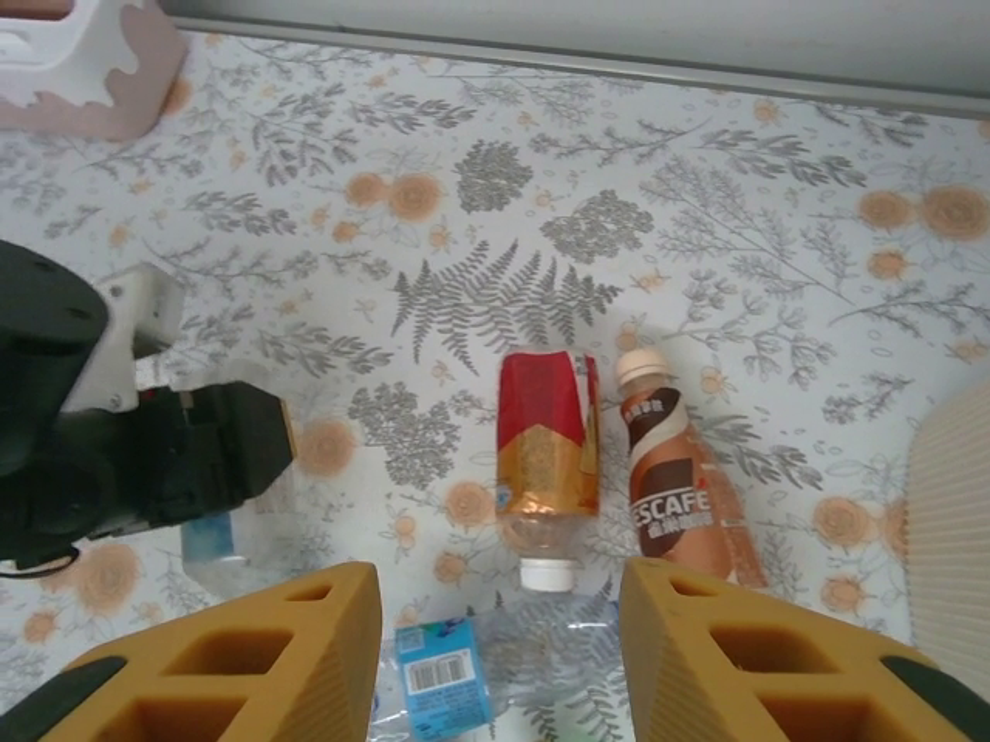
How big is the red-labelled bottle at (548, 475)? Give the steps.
Real size: about 12.7 cm
Edges: (548, 353), (548, 591)
Size in pixels = 591 - 353 = 238 px
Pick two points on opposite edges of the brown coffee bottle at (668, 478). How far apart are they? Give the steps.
Real size: about 4.7 cm
Edges: (629, 492), (714, 462)
Size in pixels = sqrt((714 - 629)^2 + (492 - 462)^2) = 90 px
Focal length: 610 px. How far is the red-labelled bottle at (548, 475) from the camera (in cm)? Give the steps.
Distance from the camera = focal length * real size / size in pixels = 610 * 12.7 / 238 = 32.6 cm
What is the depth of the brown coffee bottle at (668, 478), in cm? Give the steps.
Distance from the camera = focal length * real size / size in pixels = 610 * 4.7 / 90 = 31.9 cm
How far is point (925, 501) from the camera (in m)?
0.31
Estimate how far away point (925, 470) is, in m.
0.32
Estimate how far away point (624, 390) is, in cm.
35.7
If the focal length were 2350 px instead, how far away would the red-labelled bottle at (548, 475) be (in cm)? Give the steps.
Distance from the camera = focal length * real size / size in pixels = 2350 * 12.7 / 238 = 125.4 cm
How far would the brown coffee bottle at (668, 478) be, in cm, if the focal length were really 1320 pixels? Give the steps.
Distance from the camera = focal length * real size / size in pixels = 1320 * 4.7 / 90 = 68.9 cm
